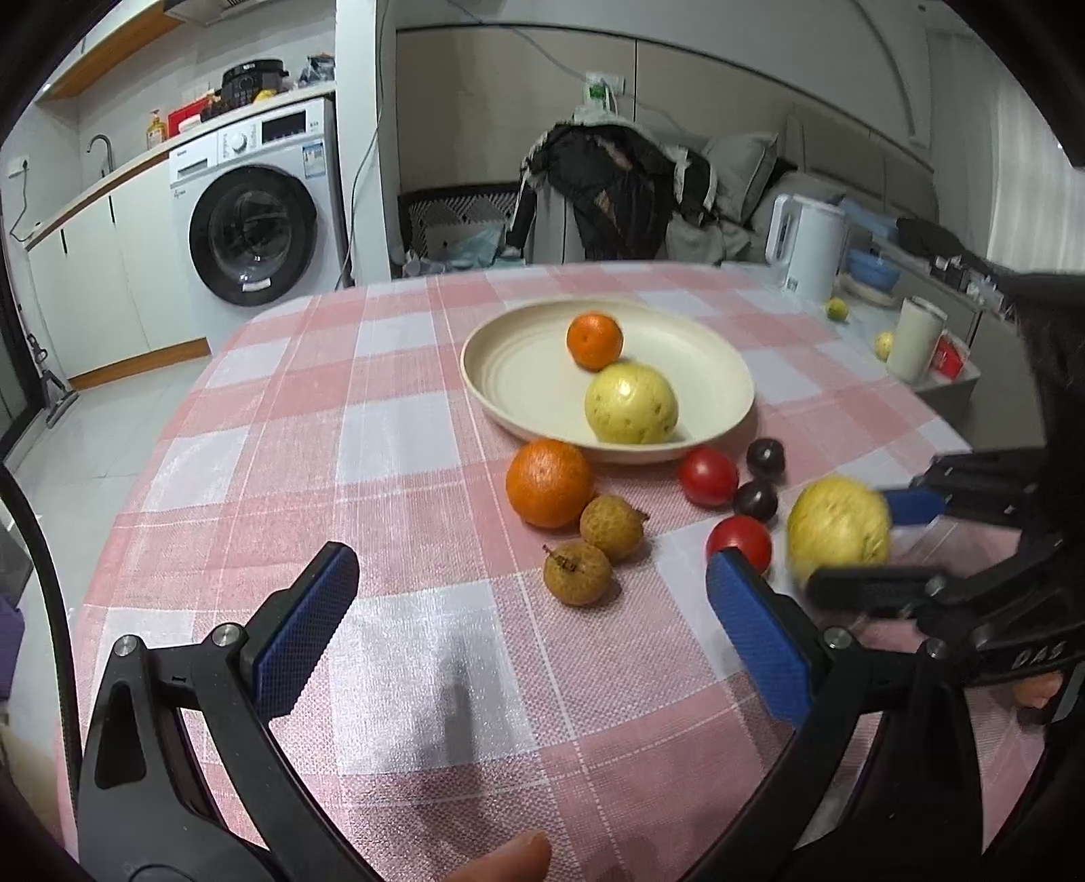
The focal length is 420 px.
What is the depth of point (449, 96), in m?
1.34
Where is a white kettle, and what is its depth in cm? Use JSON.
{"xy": [807, 231], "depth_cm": 68.8}
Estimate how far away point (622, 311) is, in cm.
35.0
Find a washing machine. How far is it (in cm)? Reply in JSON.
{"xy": [284, 185], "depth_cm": 94.8}
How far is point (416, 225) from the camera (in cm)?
164.2
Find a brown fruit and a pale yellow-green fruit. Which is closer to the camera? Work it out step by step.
Brown fruit: at (578, 570), depth ≈ 15.4 cm
Pale yellow-green fruit: at (630, 406), depth ≈ 20.2 cm
Depths: 15.4 < 20.2
Closer to the camera: brown fruit
